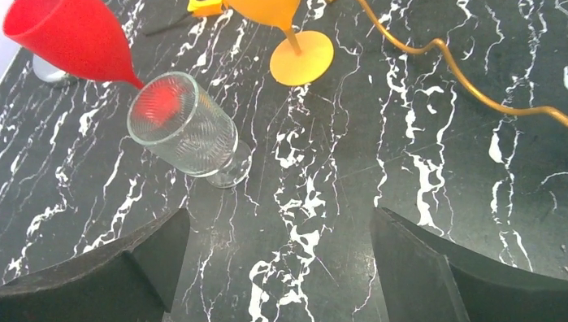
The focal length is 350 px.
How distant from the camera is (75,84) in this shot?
0.535 m

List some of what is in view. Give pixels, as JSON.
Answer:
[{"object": "gold wine glass rack", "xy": [458, 77]}, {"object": "orange wine glass", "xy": [263, 0]}, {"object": "red wine glass", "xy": [72, 28]}, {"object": "short clear glass", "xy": [186, 130]}]

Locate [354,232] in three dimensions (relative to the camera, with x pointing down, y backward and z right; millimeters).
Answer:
(61, -301, 61)

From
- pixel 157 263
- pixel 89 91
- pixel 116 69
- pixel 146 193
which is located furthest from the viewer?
pixel 89 91

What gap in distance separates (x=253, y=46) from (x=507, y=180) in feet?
1.012

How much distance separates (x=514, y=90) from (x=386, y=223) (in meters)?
0.252

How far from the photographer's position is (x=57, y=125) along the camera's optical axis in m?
0.509

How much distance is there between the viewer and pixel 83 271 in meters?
0.079

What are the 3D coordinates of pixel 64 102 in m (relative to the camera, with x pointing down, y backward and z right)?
(-0.088, -0.527, -0.329)

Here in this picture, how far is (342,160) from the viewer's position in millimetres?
333

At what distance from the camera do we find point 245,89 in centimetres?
41.1

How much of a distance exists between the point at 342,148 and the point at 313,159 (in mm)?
30

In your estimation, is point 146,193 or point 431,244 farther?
point 146,193

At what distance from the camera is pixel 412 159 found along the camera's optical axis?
31.0cm

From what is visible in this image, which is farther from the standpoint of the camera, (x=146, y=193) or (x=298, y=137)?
(x=146, y=193)

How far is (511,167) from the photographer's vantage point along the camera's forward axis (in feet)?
0.918

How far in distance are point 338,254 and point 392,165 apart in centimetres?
9.3

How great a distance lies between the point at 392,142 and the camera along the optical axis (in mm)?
323
